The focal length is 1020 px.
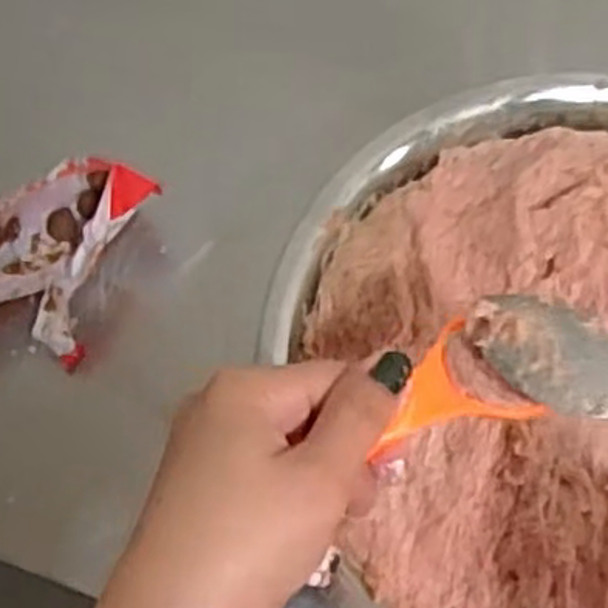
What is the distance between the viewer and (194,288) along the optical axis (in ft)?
1.834

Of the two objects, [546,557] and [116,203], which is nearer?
[546,557]

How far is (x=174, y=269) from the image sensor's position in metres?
0.566

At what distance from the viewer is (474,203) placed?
0.468 m

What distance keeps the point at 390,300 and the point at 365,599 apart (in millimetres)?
121

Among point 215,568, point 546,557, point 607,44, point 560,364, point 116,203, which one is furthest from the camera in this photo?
point 607,44

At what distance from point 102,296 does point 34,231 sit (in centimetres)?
5.3

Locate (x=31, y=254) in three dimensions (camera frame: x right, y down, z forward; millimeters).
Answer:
(-151, -27, 557)

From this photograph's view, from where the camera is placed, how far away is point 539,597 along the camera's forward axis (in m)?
0.413

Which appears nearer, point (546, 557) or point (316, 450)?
point (316, 450)

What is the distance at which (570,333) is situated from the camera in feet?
1.038

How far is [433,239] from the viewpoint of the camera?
456mm

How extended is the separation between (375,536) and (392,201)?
14.7 centimetres

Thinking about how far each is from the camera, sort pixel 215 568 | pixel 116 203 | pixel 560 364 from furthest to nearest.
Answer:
pixel 116 203 > pixel 560 364 > pixel 215 568

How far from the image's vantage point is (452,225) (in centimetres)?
46.1

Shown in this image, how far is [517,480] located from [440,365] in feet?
0.337

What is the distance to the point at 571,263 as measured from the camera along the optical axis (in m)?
0.451

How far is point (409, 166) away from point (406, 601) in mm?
192

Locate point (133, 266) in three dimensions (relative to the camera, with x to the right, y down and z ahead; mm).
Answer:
(-96, -21, 568)

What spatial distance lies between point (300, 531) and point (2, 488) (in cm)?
27.7

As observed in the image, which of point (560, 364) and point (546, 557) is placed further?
point (546, 557)

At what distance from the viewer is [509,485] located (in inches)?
16.25

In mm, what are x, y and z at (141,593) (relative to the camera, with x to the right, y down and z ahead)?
(-45, 80, 279)
